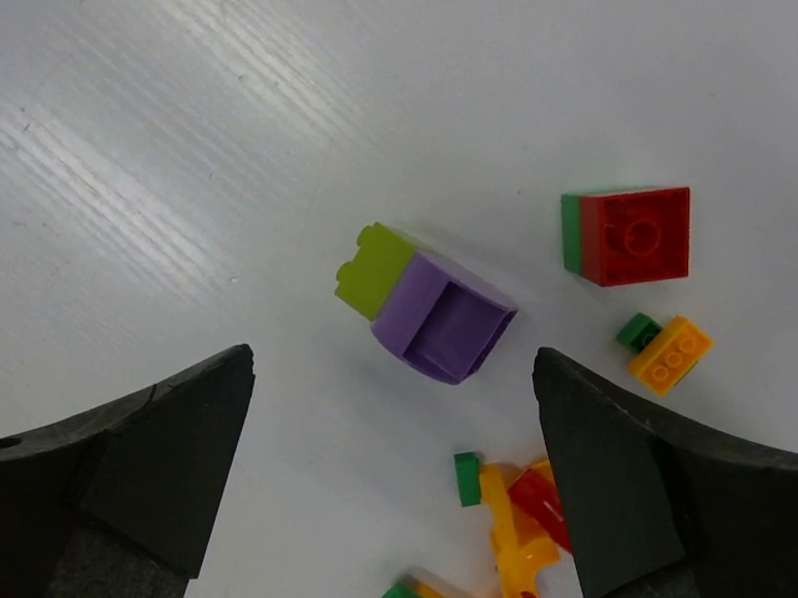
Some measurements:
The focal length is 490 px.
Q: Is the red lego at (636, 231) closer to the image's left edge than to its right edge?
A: no
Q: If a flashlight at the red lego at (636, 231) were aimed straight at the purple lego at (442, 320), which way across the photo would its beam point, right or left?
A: left
